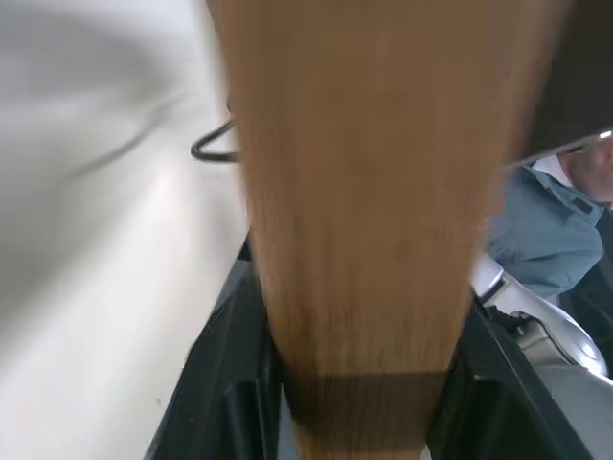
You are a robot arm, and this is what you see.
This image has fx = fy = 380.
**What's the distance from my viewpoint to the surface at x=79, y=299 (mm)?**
214 mm

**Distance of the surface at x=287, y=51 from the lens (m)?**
0.048 m

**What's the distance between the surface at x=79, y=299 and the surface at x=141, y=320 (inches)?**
1.8 in

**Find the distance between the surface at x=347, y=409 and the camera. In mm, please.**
69 mm

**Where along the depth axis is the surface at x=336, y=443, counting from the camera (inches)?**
3.0 in

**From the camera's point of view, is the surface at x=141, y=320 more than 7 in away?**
yes

